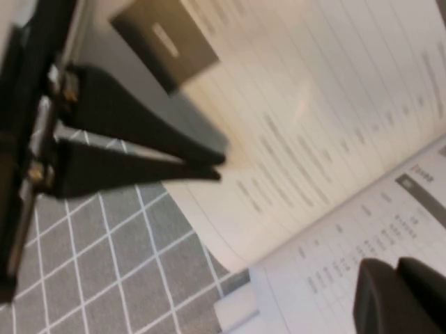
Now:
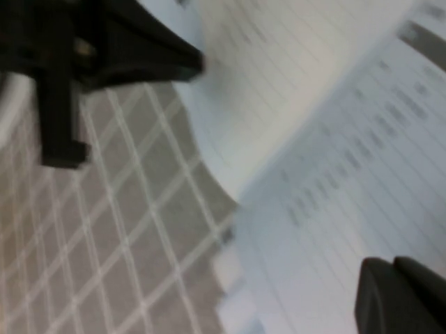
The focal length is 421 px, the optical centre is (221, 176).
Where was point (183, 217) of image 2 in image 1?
[187, 266]
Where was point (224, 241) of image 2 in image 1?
[224, 293]
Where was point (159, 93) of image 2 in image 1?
hidden
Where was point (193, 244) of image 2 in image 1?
[194, 290]
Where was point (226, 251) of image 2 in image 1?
[227, 300]
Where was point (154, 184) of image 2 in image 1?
[159, 232]
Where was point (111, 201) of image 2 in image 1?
[111, 239]
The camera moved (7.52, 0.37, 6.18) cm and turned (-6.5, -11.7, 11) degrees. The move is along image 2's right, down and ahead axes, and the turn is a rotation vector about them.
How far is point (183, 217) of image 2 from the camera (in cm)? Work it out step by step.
In image 1: (187, 266)
Lens distortion: small
With the camera's turn undone = (187, 266) rotated by (6.5, 11.7, -11) degrees = (286, 214)
Disparity in x = 286 − 183 = 103 px
Pixels from centre = 286 − 221 = 65 px
Depth = (focal length × move right − pixels from centre × move ahead) ÷ disparity = (421 × 7.52 − 65 × 6.18) ÷ 103 = (3165.92 − 401.7) ÷ 103 = 2764.22 ÷ 103 = 26.8 cm
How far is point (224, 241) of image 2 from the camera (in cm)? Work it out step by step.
In image 1: (224, 293)
Lens distortion: small
With the camera's turn undone = (224, 293) rotated by (6.5, 11.7, -11) degrees = (328, 235)
Disparity in x = 328 − 224 = 104 px
Pixels from centre = 328 − 221 = 107 px
Depth = (focal length × move right − pixels from centre × move ahead) ÷ disparity = (421 × 7.52 − 107 × 6.18) ÷ 104 = (3165.92 − 661.26) ÷ 104 = 2504.66 ÷ 104 = 24.1 cm
